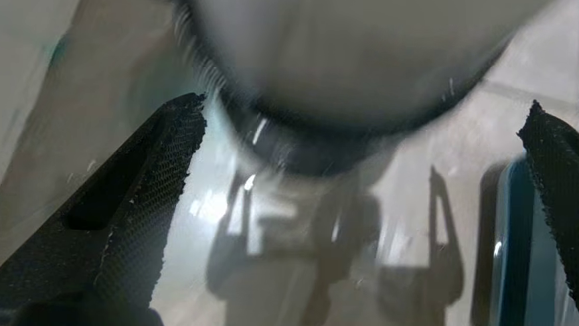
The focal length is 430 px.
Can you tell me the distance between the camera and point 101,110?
0.239 metres

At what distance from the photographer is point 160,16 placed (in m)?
0.246

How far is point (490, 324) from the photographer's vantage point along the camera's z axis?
0.718 feet

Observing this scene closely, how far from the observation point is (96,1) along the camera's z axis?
24.8 centimetres

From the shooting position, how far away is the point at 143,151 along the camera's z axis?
9.2 centimetres

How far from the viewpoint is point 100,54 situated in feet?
0.800

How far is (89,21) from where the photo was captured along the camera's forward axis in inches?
9.71
